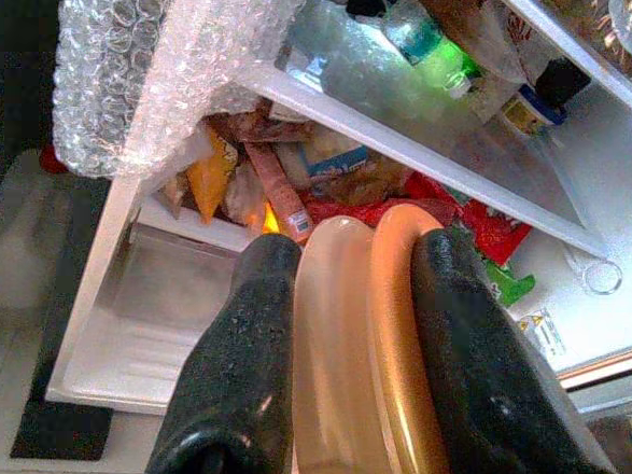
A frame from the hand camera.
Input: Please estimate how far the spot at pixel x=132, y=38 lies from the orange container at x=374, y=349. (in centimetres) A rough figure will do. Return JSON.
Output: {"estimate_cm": 14}
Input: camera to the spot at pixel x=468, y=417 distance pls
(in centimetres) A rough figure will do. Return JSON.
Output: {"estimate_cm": 6}
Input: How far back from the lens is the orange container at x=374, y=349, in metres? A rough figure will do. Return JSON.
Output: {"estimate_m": 0.07}
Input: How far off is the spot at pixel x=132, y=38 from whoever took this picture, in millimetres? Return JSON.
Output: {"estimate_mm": 156}
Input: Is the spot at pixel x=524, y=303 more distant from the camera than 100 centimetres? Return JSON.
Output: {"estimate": false}
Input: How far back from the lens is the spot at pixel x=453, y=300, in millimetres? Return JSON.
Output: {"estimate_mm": 70}
